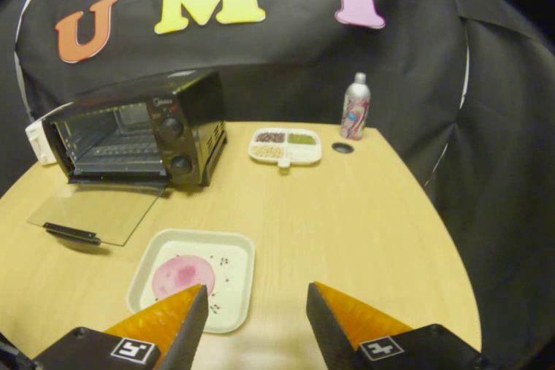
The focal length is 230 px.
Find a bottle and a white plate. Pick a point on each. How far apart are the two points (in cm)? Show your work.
Bottle: at (356, 94), depth ~ 45.4 cm
White plate: at (298, 154), depth ~ 46.3 cm
Difference in the image plane ~ 22.8 cm
Depth difference = 46.3 - 45.4 = 0.9 cm
Total distance = sqrt(difference in the image plane**2 + depth difference**2) = sqrt(22.8**2 + 0.9**2) = 22.8 cm
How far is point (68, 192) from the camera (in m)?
0.434
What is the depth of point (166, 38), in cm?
52.6
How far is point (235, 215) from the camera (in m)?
0.353
